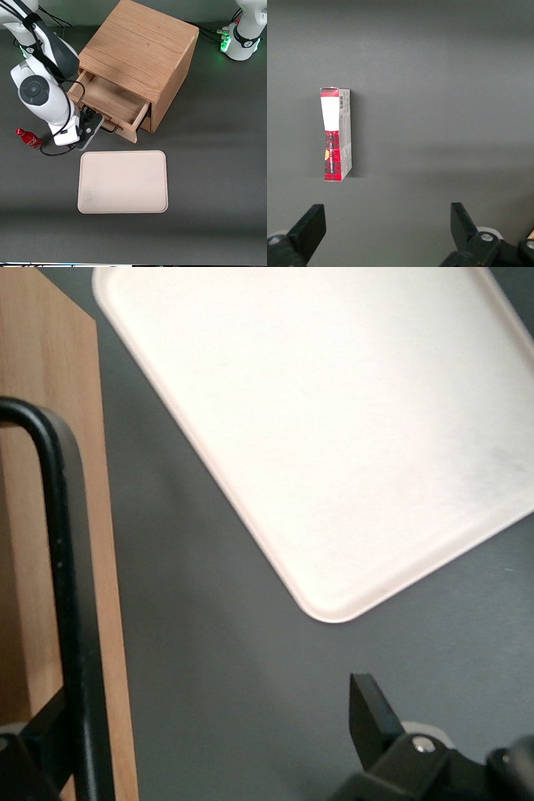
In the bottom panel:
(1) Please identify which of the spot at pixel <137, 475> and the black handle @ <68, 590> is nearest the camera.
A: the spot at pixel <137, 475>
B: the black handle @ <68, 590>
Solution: B
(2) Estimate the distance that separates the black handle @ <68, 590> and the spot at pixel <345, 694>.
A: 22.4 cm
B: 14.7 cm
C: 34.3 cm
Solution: C
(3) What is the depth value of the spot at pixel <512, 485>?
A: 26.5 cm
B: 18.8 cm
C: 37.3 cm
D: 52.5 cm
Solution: C
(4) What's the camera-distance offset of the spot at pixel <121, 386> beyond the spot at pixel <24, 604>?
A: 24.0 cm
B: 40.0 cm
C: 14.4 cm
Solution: A
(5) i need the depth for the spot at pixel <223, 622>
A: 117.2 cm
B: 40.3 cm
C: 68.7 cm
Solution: B
